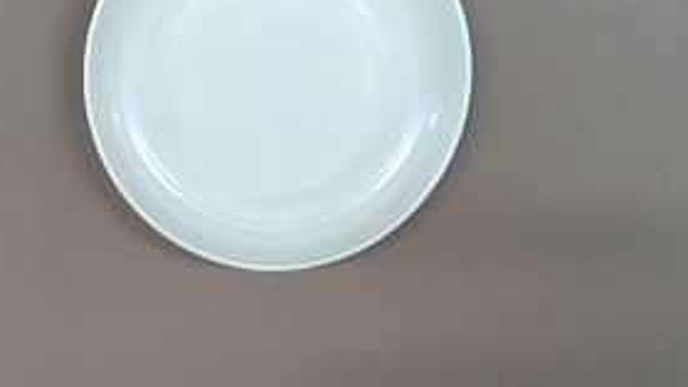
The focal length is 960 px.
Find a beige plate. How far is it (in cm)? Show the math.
Location: (277, 70)
Edge pixels: (82, 72), (472, 72)
Span in pixels = 472 − 82 = 390 px
Actual span ≈ 19.9 cm
Depth = focal length × actual span ÷ span in pixels = 960 × 19.9 ÷ 390 = 49.0 cm
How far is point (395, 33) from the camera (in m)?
0.493
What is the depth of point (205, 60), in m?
0.500
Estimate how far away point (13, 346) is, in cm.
55.3
